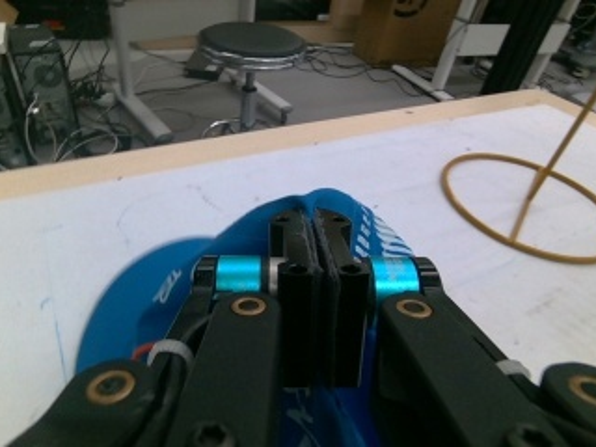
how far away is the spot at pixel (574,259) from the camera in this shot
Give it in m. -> About 0.336 m
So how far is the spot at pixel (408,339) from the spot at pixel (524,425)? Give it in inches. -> About 0.7 in
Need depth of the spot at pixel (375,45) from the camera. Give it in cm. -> About 247.2 cm
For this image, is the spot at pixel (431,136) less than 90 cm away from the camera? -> Yes
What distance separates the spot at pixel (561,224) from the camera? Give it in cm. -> About 37.7 cm
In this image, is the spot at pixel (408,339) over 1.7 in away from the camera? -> Yes
